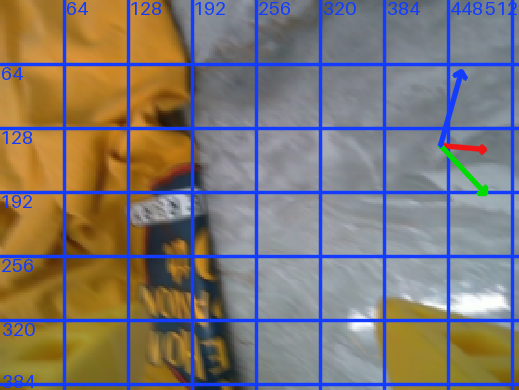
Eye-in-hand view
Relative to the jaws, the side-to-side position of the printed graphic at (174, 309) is six centimetres to the left.
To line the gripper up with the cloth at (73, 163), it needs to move twelve centimetres to the left.
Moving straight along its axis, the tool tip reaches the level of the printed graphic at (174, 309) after ten centimetres.
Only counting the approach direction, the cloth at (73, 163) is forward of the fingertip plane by thirteen centimetres.
